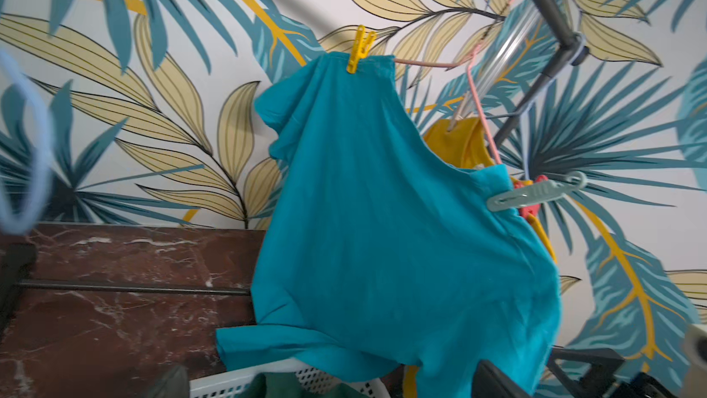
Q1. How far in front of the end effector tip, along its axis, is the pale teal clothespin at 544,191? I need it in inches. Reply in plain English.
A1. The gripper's remaining advance to be level with the pale teal clothespin at 544,191 is 6.1 inches.

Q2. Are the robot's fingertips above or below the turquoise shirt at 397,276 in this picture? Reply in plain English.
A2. The robot's fingertips appear below the turquoise shirt at 397,276 in the picture.

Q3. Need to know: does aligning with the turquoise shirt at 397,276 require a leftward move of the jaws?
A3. No

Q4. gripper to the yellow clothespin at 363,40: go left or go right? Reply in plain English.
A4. In this image, the yellow clothespin at 363,40 sits on the gripper's right.

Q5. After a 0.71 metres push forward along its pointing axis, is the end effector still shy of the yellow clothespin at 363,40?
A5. No

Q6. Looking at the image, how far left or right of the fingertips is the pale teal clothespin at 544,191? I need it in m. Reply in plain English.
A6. Compared with the fingertips, the pale teal clothespin at 544,191 sits off to the side by 0.178 metres to the right.

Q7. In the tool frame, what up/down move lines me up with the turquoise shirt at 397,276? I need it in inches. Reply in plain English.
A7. For the arm to point straight at the turquoise shirt at 397,276, its up/down shift in the end effector's frame is 5.8 inches down.

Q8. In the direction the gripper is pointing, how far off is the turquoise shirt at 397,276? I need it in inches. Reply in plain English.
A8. The remaining forward travel before the fingers are even with the turquoise shirt at 397,276 is 9.0 inches.

